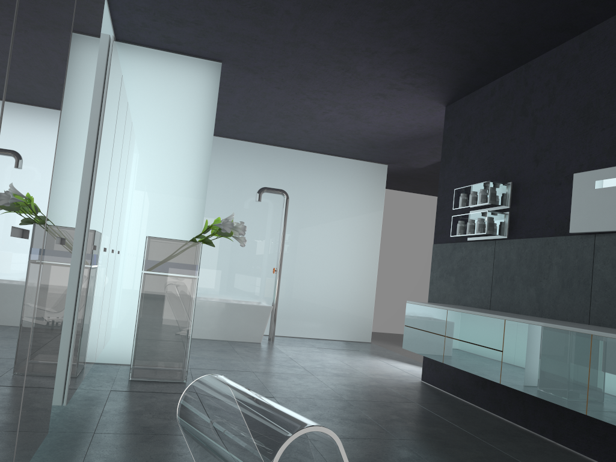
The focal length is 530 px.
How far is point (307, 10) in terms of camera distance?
5133mm

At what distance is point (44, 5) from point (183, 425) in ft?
4.54

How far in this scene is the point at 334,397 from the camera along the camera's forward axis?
18.6 feet

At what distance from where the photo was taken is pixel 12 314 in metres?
1.68

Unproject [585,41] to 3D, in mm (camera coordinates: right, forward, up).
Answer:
(2586, 4969, 1871)

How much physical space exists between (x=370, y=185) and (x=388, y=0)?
6.52 meters

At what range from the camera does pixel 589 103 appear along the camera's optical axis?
15.9 feet

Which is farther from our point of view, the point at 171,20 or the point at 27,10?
the point at 171,20

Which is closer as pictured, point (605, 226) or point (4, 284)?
point (4, 284)

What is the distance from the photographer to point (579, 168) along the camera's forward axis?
4854mm

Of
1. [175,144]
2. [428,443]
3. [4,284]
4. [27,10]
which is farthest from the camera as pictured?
[175,144]

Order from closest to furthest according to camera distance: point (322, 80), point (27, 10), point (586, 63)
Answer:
point (27, 10) → point (586, 63) → point (322, 80)

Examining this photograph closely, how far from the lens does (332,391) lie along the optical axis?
5.95 meters

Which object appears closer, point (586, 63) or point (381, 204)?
point (586, 63)

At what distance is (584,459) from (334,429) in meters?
2.03

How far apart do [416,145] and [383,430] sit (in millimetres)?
6208

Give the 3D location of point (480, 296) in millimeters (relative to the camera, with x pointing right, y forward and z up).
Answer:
(1968, 6070, -610)

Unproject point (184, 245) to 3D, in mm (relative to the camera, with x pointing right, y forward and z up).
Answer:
(-1312, 5662, -33)

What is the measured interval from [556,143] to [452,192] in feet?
6.23

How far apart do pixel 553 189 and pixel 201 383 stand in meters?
4.44

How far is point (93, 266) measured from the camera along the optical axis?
356 centimetres

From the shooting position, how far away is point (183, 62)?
650 cm

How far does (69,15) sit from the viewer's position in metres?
1.97
